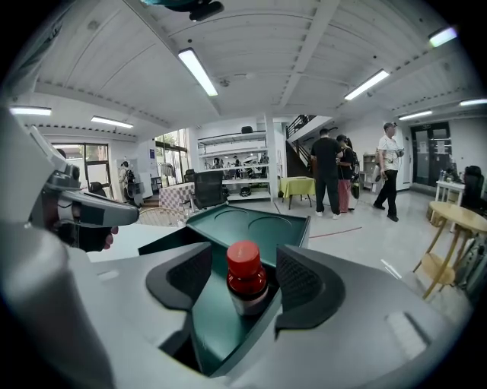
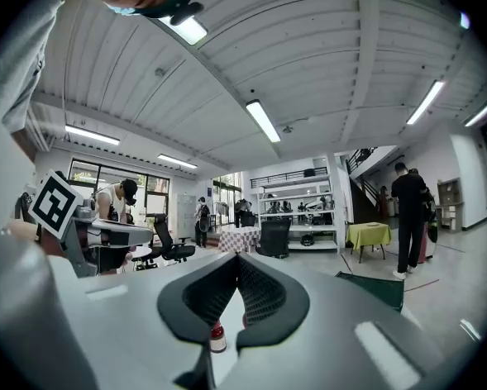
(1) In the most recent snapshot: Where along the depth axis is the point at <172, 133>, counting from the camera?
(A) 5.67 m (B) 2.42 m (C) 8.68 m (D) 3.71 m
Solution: B
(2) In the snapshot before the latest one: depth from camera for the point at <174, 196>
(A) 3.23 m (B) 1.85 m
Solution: B
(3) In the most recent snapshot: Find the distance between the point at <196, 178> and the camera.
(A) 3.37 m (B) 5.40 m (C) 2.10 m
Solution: B
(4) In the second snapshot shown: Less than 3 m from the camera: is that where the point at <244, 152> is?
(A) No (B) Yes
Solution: A
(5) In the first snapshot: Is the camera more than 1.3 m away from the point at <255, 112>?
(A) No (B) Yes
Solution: B
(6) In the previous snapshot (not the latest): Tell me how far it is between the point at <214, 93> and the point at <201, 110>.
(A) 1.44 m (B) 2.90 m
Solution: A
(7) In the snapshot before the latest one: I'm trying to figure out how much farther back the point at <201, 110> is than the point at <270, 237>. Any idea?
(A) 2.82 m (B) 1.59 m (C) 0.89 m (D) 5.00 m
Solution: A
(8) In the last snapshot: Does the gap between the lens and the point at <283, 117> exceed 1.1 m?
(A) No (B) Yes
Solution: B
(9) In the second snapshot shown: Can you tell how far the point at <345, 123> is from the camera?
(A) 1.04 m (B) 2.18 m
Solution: B
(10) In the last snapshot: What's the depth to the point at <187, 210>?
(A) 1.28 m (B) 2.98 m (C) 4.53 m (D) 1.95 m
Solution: C
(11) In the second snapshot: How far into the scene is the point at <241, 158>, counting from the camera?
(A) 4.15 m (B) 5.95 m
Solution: A
